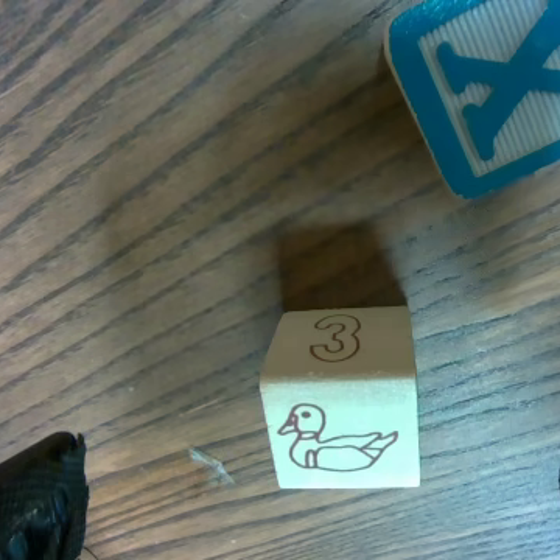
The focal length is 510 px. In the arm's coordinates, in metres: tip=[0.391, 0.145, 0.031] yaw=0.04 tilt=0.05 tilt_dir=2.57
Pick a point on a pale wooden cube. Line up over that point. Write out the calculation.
Pale wooden cube: at (336, 381)
Where the gripper would land: (338, 440)
Error right in the image: about 0.000 m
Error up in the image: about 0.013 m
Image right, in the arm's axes = (cos(yaw), sin(yaw)) = (cos(0.04), sin(0.04)) = (0.999, 0.040)
Image up, in the arm's axes = (-sin(yaw), cos(yaw)) = (-0.040, 0.999)
Move = error right * image right + error up * image up = 0.000 * (0.999, 0.040) + 0.013 * (-0.040, 0.999) = (-0.001, 0.013) m
New position = tip + move = (0.391, 0.145) + (-0.001, 0.013) = (0.390, 0.158) m
Distance to move = sqrt((-0.001)^2 + 0.013^2) = 0.013 m
Already lined up (within 0.02 m)? 0.013 < 0.02, so yes
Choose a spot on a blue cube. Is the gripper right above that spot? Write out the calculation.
Blue cube: at (517, 72)
Where the gripper would land: (338, 440)
Error right in the image: about 0.026 m
Error up in the image: about 0.068 m
Image right, in the arm's axes = (cos(yaw), sin(yaw)) = (cos(0.04), sin(0.04)) = (0.999, 0.040)
Image up, in the arm's axes = (-sin(yaw), cos(yaw)) = (-0.040, 0.999)
Move = error right * image right + error up * image up = 0.026 * (0.999, 0.040) + 0.068 * (-0.040, 0.999) = (0.023, 0.069) m
New position = tip + move = (0.391, 0.145) + (0.023, 0.069) = (0.414, 0.214) m
Distance to move = sqrt(0.023^2 + 0.069^2) = 0.073 m
Lined up (within 0.02 m)? 0.073 >= 0.02, so no
